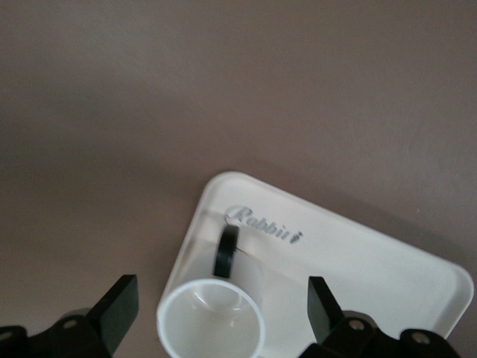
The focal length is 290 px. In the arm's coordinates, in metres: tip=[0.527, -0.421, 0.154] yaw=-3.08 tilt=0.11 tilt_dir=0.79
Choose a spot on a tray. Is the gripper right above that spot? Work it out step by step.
Tray: pixel (378, 276)
Spot straight below the gripper: (242, 216)
Gap right in the image ≈ 0.149 m
Gap up in the image ≈ -0.068 m
Image right, in the arm's axes = (cos(yaw), sin(yaw)) = (cos(-3.08), sin(-3.08)) = (-0.998, -0.062)
Image up, in the arm's axes = (-sin(yaw), cos(yaw)) = (0.062, -0.998)
Move = gap right * image right + gap up * image up = 0.149 * (-0.998, -0.062) + (-0.068) * (0.062, -0.998) = (-0.153, 0.059) m
Target = tip + move = (0.527, -0.421) + (-0.153, 0.059) = (0.374, -0.362) m
Distance to move = sqrt((-0.153)^2 + 0.059^2) = 0.164 m
Lined up (within 0.02 m)? 0.164 >= 0.02, so no
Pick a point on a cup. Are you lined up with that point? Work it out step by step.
Cup: pixel (209, 317)
Spot straight below the gripper: (242, 216)
Gap right in the image ≈ -0.038 m
Gap up in the image ≈ -0.115 m
Image right, in the arm's axes = (cos(yaw), sin(yaw)) = (cos(-3.08), sin(-3.08)) = (-0.998, -0.062)
Image up, in the arm's axes = (-sin(yaw), cos(yaw)) = (0.062, -0.998)
Move = gap right * image right + gap up * image up = -0.038 * (-0.998, -0.062) + (-0.115) * (0.062, -0.998) = (0.031, 0.117) m
Target = tip + move = (0.527, -0.421) + (0.031, 0.117) = (0.558, -0.304) m
Distance to move = sqrt(0.031^2 + 0.117^2) = 0.121 m
Lined up (within 0.02 m)? 0.121 >= 0.02, so no
